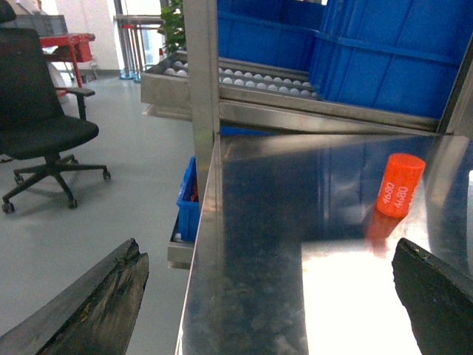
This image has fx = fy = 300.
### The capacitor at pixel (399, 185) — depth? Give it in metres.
0.408

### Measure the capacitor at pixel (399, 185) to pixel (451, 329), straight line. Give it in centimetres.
37.4

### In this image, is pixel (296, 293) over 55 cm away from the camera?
No.

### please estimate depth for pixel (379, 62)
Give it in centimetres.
74.0

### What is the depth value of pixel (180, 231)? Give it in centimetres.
103.5

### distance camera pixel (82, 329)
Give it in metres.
0.067

